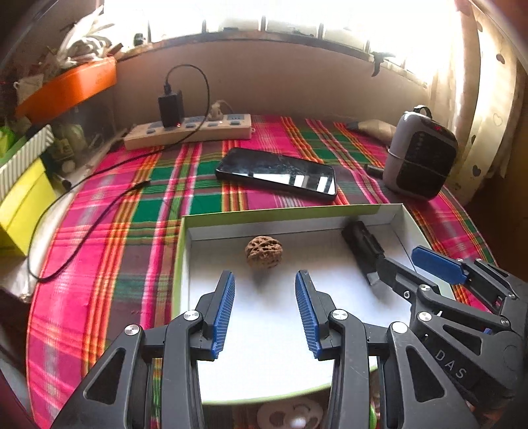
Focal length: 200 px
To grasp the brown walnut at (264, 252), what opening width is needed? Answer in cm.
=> About 3.0 cm
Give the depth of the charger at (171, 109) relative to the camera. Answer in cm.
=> About 30.1 cm
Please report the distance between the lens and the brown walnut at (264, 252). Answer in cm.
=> About 15.7 cm
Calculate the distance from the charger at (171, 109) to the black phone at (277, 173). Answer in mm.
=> About 238 mm
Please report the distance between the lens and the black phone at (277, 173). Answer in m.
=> About 0.259 m
